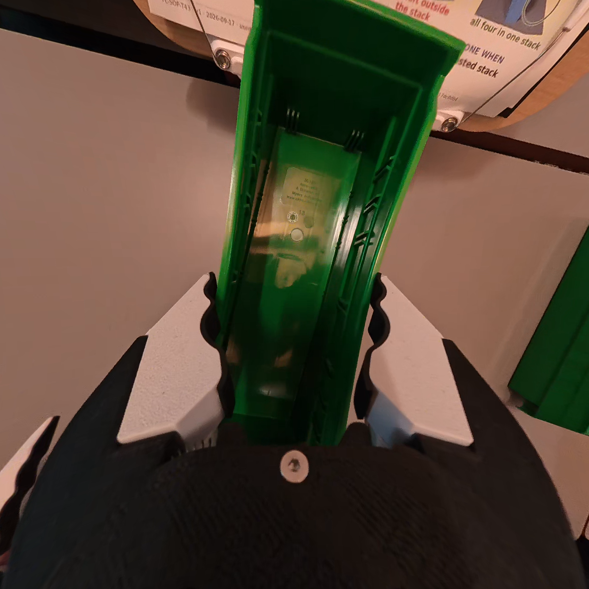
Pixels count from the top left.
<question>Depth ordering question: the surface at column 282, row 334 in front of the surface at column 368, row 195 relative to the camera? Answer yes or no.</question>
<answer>no</answer>
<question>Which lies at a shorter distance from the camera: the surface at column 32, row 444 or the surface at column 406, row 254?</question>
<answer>the surface at column 32, row 444</answer>
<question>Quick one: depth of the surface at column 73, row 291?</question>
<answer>301 mm</answer>
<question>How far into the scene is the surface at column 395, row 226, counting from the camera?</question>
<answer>323 mm</answer>
